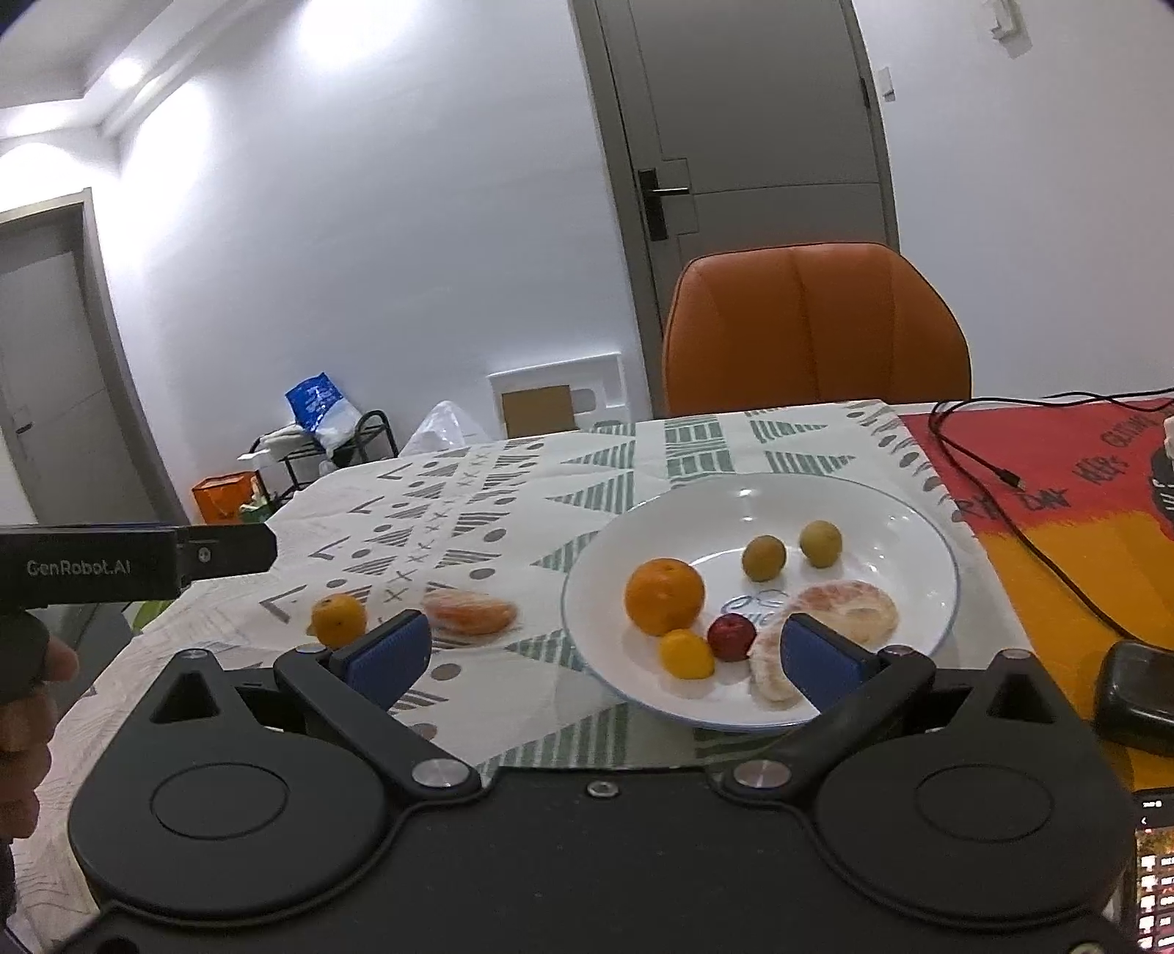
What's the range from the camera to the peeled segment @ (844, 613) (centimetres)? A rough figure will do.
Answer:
~25 centimetres
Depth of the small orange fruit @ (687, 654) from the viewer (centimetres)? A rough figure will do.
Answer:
~25 centimetres
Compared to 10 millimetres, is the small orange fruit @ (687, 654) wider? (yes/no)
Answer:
Yes
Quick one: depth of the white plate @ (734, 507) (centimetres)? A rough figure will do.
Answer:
~35 centimetres
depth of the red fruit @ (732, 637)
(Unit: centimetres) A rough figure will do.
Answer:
~25 centimetres
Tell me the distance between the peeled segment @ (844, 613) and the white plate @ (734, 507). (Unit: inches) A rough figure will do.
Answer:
~5 inches
